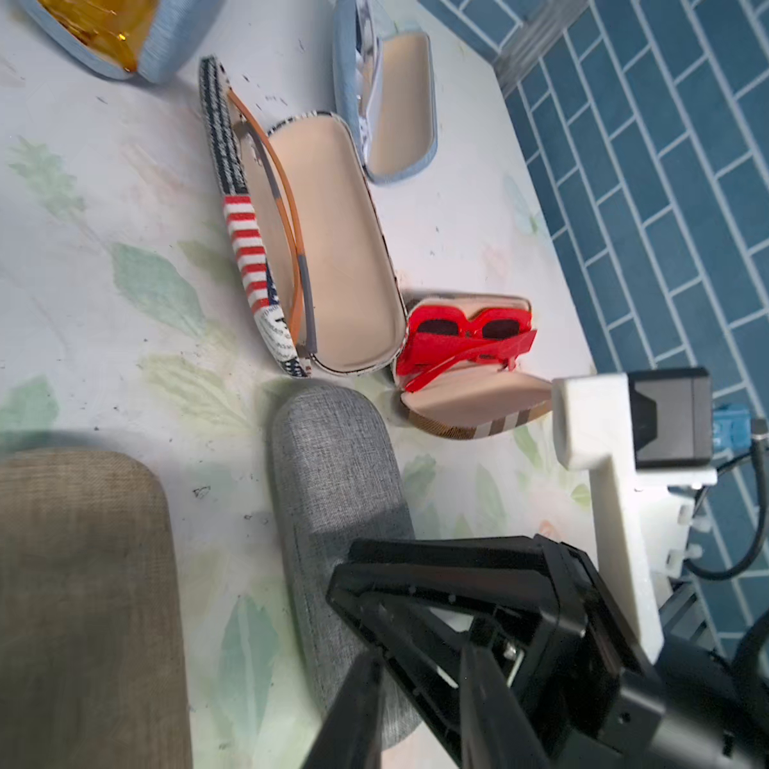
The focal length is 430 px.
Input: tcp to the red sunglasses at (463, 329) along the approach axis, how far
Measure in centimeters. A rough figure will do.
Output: Roughly 23 cm.
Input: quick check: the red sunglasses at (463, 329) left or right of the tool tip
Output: Should be right.
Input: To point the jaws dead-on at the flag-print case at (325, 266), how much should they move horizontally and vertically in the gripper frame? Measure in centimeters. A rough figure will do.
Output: Move 6 cm left and 4 cm up.
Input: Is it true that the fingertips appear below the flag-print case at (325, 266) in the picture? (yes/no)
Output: Yes.
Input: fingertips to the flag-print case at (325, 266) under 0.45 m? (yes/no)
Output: yes
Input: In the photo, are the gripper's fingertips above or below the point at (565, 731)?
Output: In the photo, the gripper's fingertips are above the point at (565, 731).
